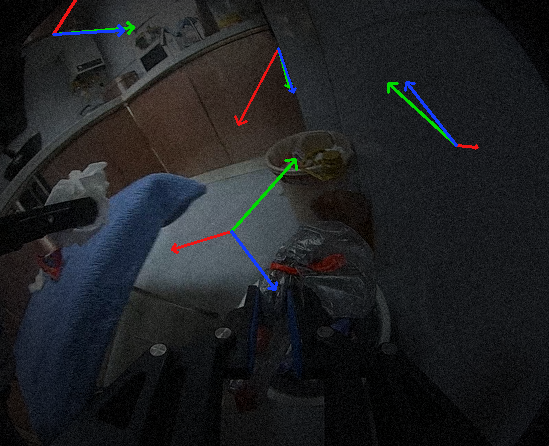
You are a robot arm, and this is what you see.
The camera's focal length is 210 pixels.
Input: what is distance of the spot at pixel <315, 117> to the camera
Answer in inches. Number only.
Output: 28.7
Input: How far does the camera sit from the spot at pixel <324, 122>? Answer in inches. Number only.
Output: 29.2
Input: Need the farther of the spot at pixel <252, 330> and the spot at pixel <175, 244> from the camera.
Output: spot at pixel <175, 244>
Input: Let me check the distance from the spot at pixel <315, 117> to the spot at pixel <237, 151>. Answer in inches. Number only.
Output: 19.8
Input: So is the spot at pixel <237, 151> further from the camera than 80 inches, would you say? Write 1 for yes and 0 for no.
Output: 0
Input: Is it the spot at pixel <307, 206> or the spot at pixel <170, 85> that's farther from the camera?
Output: spot at pixel <170, 85>
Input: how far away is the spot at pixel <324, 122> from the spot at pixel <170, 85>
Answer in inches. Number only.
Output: 30.8
